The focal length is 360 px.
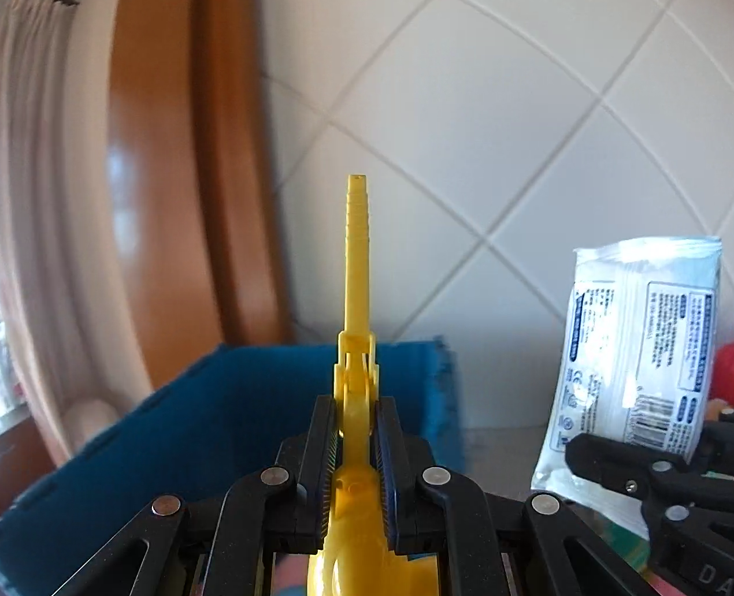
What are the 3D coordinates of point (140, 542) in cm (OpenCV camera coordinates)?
(-4.7, 5.1, 5.0)

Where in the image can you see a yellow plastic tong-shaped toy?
(355, 266)

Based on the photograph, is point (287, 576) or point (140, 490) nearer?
point (287, 576)

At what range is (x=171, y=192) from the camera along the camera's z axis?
2.142 feet

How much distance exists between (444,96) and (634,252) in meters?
0.649

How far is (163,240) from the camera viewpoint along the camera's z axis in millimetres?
685

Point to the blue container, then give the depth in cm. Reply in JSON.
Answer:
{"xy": [225, 416], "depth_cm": 55.9}

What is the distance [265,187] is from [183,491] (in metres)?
0.585

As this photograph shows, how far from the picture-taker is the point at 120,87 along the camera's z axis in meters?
0.621

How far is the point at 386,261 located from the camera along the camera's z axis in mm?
746

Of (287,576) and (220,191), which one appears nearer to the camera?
(287,576)

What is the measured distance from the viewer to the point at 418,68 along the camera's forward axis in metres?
0.629

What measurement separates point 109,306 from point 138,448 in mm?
944

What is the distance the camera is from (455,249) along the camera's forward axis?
70.6 cm

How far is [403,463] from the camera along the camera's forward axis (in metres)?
0.084

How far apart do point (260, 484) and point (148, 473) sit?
1.418ft

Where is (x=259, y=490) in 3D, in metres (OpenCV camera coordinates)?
(-0.025, 0.045, 0.072)

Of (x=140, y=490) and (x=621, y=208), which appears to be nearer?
(x=140, y=490)

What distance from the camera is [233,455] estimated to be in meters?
0.550
